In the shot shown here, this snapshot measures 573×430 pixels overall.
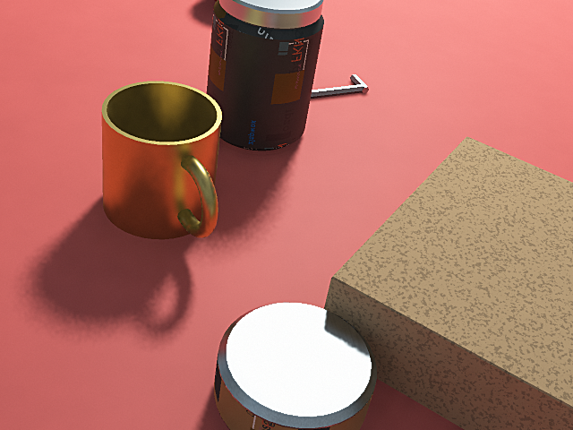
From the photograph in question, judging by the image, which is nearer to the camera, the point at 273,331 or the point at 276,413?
the point at 276,413

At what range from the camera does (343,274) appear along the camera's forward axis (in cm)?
43.0

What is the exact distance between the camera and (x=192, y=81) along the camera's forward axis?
0.681 metres

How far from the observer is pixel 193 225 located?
1.613ft

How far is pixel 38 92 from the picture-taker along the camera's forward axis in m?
0.632

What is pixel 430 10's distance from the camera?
87.6 centimetres

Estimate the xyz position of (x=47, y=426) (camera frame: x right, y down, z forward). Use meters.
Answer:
(-0.121, 0.108, 0.393)

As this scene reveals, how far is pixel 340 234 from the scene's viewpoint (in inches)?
21.46

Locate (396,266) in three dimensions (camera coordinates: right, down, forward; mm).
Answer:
(63, 29, 442)

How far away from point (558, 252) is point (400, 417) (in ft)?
0.471

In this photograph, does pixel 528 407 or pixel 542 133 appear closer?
pixel 528 407

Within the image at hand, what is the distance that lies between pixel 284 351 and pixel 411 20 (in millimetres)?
543

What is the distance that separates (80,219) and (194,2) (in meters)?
0.367

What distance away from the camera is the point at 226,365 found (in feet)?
1.300

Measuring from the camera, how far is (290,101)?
1.916 ft

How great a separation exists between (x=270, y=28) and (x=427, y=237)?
0.624 ft
